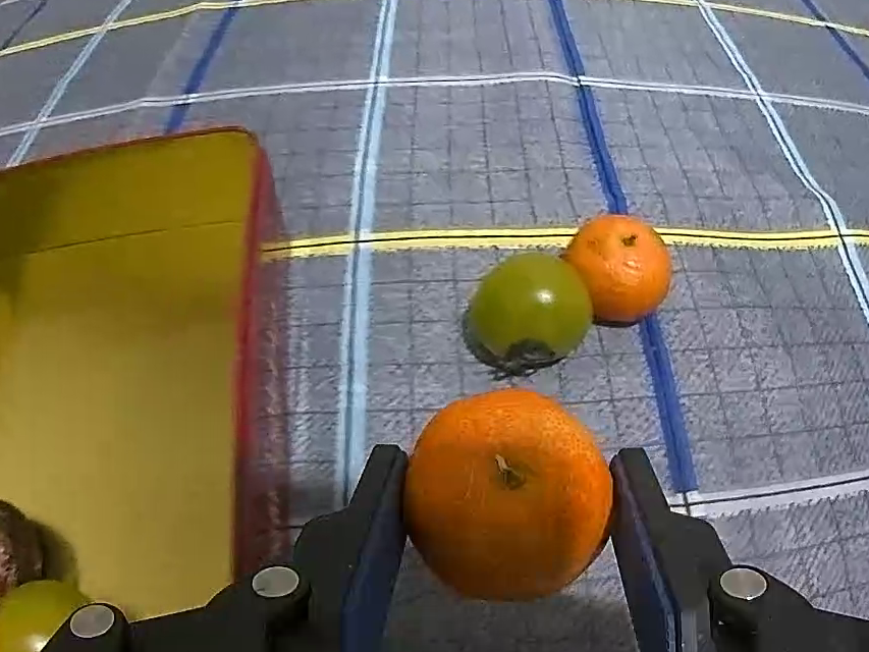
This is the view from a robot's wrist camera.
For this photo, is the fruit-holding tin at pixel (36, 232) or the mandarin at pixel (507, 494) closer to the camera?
The mandarin
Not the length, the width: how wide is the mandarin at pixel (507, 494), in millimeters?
36 mm
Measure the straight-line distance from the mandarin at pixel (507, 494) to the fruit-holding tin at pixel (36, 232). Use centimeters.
23.6 cm
